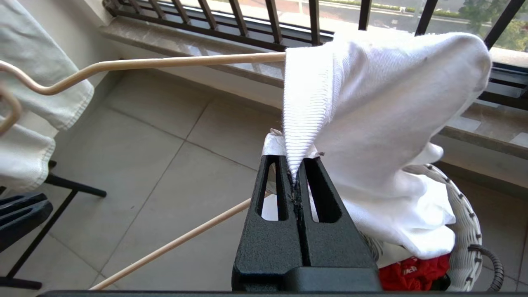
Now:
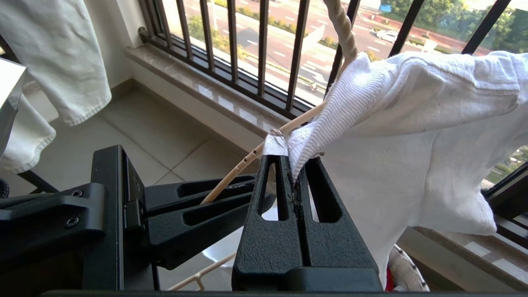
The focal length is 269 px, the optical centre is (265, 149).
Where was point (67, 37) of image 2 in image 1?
[11, 41]
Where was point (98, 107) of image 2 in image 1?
[84, 103]
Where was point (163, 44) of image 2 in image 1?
[131, 11]
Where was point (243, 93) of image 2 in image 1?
[226, 37]
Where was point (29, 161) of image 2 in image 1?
[39, 175]
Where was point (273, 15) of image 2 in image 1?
out of view
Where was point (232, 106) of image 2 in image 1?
[219, 56]
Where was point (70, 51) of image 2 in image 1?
[25, 55]
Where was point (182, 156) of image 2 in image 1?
[192, 122]
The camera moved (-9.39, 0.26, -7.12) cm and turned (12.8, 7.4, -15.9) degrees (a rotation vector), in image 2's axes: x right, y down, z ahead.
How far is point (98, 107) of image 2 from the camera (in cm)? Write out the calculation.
Match in image 1: (84, 103)
Lens distortion: small
Without the rotation = (84, 103) rotated by (-12.8, -7.4, 15.9) degrees = (50, 106)
Disparity in x = 50 - 98 = -48 px
Pixels from centre = 50 - 265 = -215 px
Depth = (focal length × move right - pixels from centre × move ahead) / disparity = (269 × (-9.39) - (-215) × (-7.12)) / (-48) = (-2525.91 - 1530.8) / (-48) = -4056.71 / (-48) = 84.5 cm
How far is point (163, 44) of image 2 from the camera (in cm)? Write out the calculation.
Match in image 1: (131, 11)
Lens distortion: small
Without the rotation = (131, 11) rotated by (-12.8, -7.4, 15.9) degrees = (136, 40)
Disparity in x = 136 - 163 = -27 px
Pixels from centre = 136 - 265 = -129 px
Depth = (focal length × move right - pixels from centre × move ahead) / disparity = (269 × (-9.39) - (-129) × (-7.12)) / (-27) = (-2525.91 - 918.48) / (-27) = -3444.39 / (-27) = 127.6 cm
